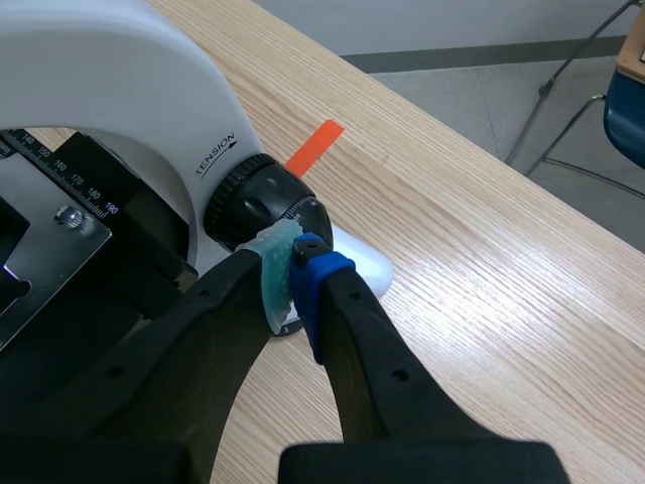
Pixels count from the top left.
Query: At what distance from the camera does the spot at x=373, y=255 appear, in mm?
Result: 303
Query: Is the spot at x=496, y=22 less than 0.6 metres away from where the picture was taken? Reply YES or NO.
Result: NO
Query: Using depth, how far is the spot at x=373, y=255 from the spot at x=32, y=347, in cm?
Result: 21.6
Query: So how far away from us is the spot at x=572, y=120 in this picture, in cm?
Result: 102.7
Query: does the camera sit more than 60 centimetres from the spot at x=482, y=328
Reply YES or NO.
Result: NO
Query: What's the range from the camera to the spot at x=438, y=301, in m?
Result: 0.340
